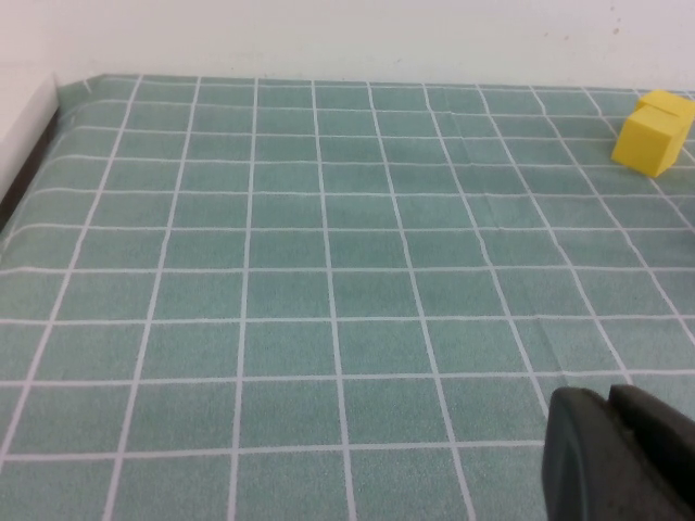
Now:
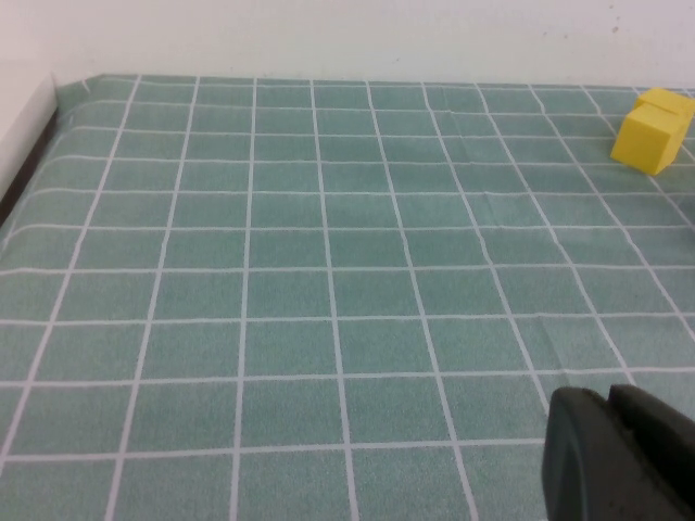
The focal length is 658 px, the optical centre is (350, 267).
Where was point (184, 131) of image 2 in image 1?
[184, 131]
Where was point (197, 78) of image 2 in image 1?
[198, 78]
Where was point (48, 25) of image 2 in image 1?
[50, 25]
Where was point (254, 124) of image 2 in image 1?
[255, 124]
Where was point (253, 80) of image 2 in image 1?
[254, 80]
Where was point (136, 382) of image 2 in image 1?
[135, 382]
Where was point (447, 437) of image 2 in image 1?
[446, 439]
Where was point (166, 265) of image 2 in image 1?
[166, 265]
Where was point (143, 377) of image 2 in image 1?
[143, 377]
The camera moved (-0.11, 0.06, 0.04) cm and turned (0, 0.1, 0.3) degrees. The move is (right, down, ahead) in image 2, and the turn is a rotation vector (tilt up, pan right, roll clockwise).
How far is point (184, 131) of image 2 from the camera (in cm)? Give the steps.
Same point in image 1: (184, 131)
Lens distortion: small
With the camera's turn undone = (184, 131) rotated by (0, -0.1, -0.3) degrees = (182, 132)
Shift in x = 182 − 184 = -2 px, too small to triangulate
Estimated depth ≈ 50.3 cm
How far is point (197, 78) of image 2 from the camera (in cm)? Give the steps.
Same point in image 1: (198, 78)
Lens distortion: small
With the camera's turn undone = (198, 78) rotated by (0, -0.1, -0.3) degrees = (196, 79)
Shift in x = 196 − 197 = -1 px, too small to triangulate
Estimated depth ≈ 57.3 cm
